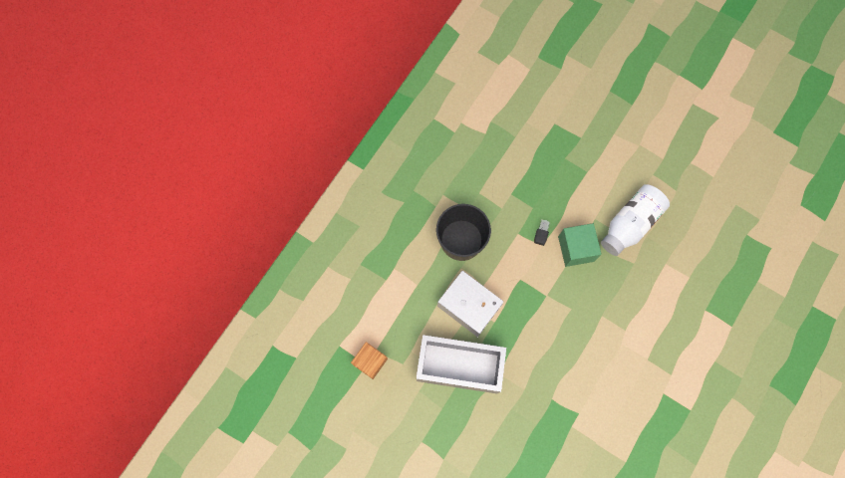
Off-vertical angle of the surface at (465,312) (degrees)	90
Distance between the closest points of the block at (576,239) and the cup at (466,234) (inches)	4.0
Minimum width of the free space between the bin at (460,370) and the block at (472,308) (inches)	0.6
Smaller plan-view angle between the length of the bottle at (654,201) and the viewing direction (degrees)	43
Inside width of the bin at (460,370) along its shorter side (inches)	1.7
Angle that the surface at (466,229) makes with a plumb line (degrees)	90
